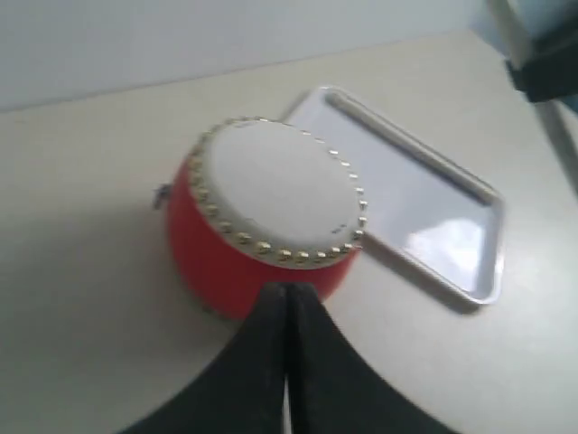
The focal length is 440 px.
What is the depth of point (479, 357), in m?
0.40
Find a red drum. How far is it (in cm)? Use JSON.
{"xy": [265, 208], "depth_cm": 27.6}
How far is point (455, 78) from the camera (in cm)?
74.7
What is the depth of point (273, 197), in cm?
28.3
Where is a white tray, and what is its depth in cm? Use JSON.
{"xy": [434, 214], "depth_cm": 50.2}
